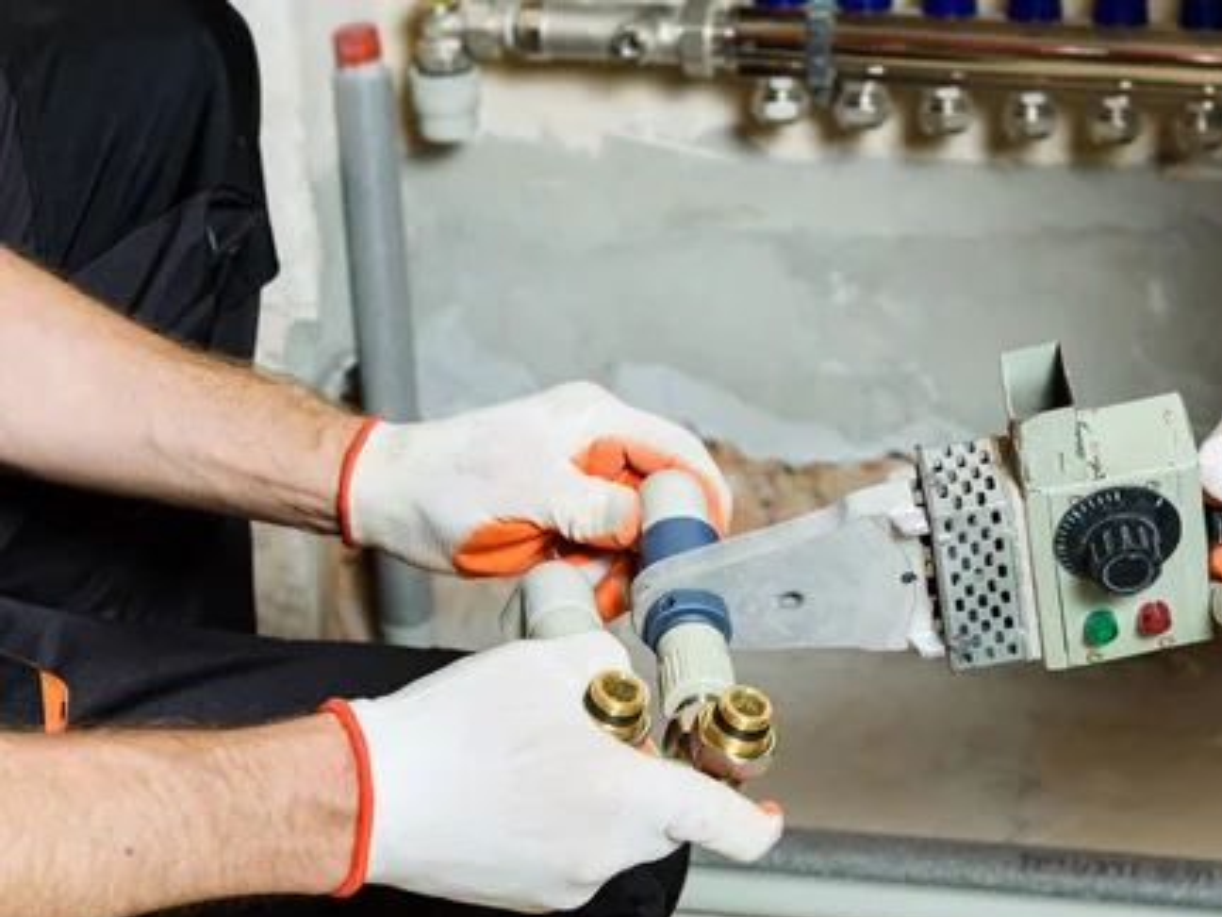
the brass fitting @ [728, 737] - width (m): 0.04
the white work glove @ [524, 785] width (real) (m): 0.11
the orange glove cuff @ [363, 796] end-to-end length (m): 0.08
